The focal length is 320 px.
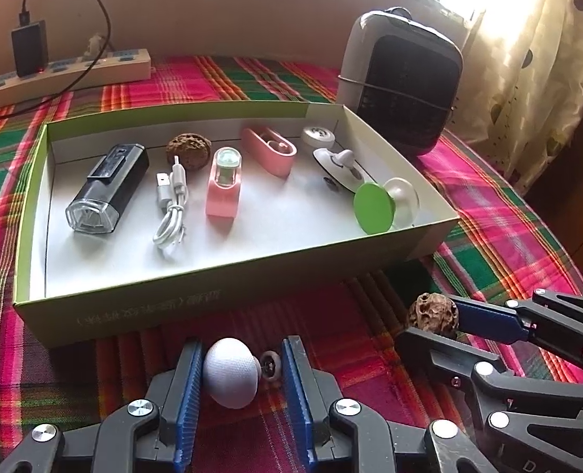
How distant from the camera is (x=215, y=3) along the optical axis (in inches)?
15.29

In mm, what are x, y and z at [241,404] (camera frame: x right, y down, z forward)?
(-16, 59, 101)

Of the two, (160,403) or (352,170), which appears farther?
(352,170)

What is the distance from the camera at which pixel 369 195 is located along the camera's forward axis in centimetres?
19.9

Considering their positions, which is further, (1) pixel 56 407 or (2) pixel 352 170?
(2) pixel 352 170

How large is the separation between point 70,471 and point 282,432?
0.08 meters

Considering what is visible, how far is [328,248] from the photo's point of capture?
139 mm

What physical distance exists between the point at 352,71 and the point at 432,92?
0.08m

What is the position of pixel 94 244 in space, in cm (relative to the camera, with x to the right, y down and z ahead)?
(-10.1, 0.3, 14.6)

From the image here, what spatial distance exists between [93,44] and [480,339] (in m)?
0.49

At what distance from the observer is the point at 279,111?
0.806ft

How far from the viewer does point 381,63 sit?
0.803ft

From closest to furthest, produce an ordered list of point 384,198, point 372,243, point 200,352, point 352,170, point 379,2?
point 200,352
point 372,243
point 384,198
point 352,170
point 379,2

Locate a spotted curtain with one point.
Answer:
(542, 58)

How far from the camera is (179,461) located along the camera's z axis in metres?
0.06

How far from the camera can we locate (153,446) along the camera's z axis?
0.06 metres

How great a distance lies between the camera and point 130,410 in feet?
0.22

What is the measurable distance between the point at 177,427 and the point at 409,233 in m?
0.14

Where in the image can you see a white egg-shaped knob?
(231, 373)
